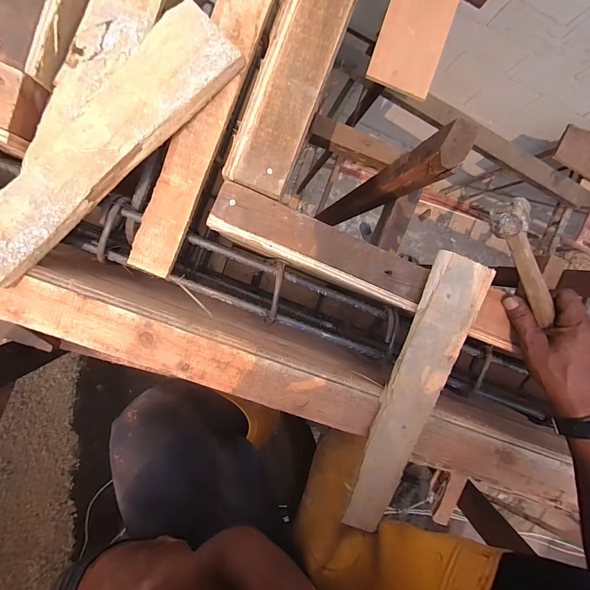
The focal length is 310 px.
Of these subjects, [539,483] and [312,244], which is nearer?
[312,244]

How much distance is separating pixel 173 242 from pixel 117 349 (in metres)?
0.134

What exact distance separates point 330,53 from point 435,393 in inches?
15.61

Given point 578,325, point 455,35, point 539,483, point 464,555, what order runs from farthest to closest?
point 455,35
point 539,483
point 578,325
point 464,555

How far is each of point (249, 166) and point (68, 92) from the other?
203 millimetres

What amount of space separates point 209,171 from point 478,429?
0.465 m

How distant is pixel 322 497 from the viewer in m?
0.456

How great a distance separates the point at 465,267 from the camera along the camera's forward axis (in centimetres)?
35.9

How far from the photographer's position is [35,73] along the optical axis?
312 mm

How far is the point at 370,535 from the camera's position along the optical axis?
38.5 centimetres

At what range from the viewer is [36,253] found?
315 millimetres

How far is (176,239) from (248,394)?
7.88 inches

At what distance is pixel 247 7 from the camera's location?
34.7 centimetres

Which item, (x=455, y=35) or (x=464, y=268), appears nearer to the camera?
(x=464, y=268)

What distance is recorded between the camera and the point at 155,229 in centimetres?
36.0

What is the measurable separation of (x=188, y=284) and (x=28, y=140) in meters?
0.218

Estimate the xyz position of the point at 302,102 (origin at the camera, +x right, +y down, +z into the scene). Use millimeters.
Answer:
(8, -207, 338)

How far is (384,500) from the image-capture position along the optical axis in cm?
37.9

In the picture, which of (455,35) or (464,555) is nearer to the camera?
(464,555)

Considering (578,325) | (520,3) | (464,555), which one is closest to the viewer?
(464,555)

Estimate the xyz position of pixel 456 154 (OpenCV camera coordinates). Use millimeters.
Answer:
(279, -242, 541)

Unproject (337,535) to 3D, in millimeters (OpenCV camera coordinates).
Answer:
(56, 317, 414)

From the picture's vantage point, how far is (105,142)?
0.317 metres
